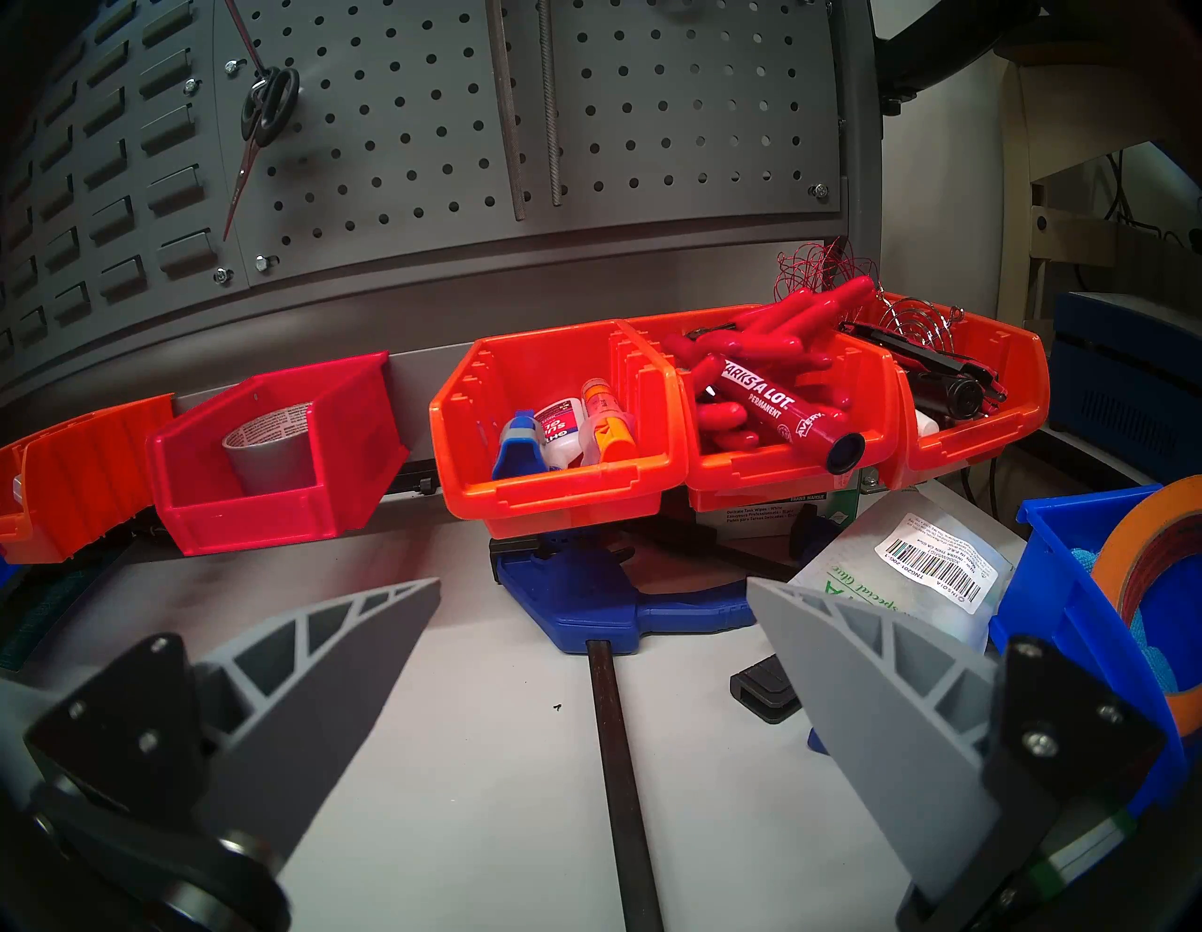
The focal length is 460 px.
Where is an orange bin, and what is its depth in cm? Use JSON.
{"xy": [511, 373], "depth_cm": 31.9}
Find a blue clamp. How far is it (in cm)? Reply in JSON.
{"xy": [578, 594], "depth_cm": 26.8}
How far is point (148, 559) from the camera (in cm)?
39.5
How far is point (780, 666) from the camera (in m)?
0.213
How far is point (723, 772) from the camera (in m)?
0.184
